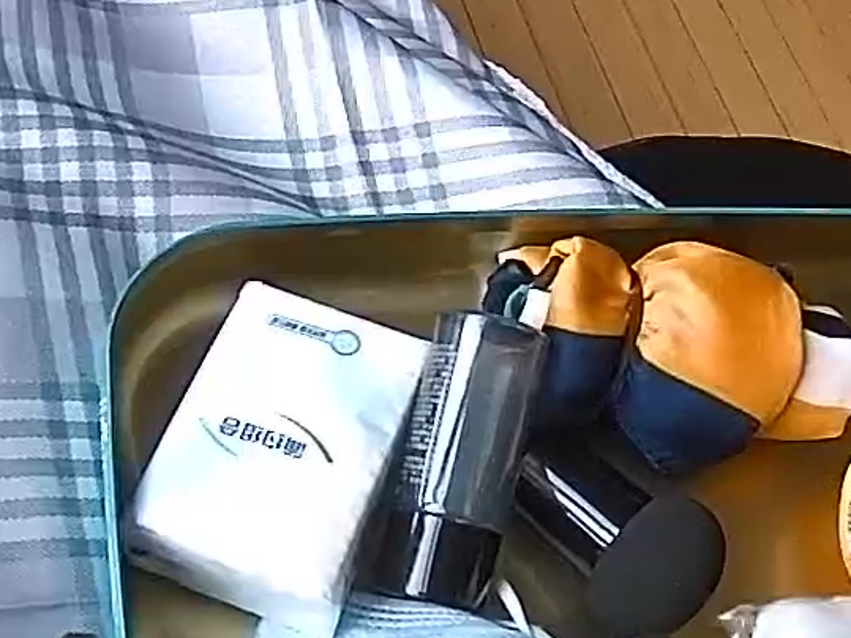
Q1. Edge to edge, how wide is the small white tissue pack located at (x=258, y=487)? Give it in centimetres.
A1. About 5.0 centimetres

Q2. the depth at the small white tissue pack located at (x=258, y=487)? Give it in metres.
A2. About 0.263 metres

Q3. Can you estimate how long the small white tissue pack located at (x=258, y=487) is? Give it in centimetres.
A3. About 7.7 centimetres

